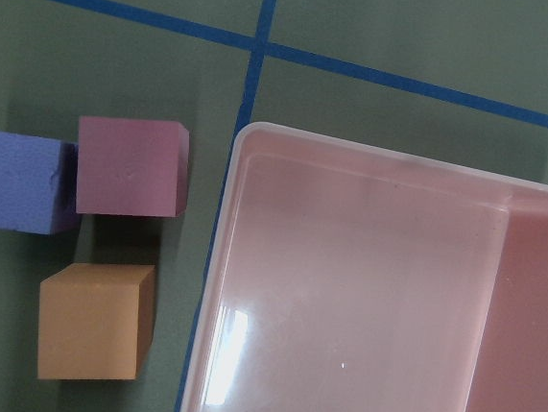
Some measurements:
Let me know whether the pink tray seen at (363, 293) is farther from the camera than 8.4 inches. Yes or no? yes
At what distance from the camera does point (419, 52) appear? 13.6 inches or so.
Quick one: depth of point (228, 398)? It's 13.8 inches away.
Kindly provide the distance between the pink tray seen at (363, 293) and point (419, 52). 7.7 inches or so.
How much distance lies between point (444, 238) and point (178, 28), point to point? 10.4 inches or so.
